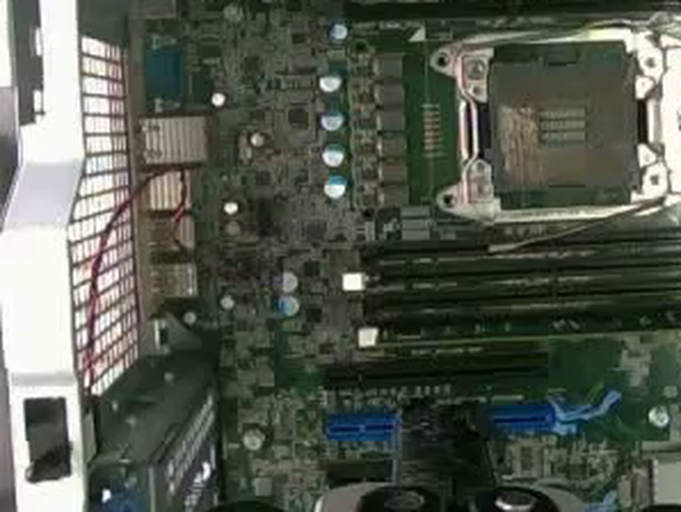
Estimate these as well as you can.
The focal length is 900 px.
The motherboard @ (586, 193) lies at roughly 0.354 metres from the camera.
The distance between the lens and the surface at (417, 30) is 0.349 metres.
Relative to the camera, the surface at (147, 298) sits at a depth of 0.341 metres.
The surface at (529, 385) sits 0.366 metres from the camera.
